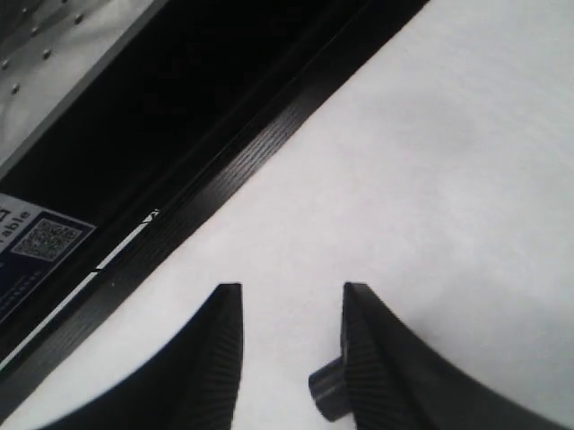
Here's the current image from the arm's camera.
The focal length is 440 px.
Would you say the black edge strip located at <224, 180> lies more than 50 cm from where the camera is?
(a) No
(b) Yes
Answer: a
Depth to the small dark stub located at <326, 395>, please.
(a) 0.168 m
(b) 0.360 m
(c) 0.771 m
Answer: a
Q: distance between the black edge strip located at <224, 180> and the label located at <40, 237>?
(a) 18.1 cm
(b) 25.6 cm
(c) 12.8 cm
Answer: c
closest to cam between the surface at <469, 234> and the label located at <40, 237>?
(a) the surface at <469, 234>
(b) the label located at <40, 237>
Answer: a
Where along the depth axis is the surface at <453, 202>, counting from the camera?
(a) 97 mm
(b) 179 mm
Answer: b
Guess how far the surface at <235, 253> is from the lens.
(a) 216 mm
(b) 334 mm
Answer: a
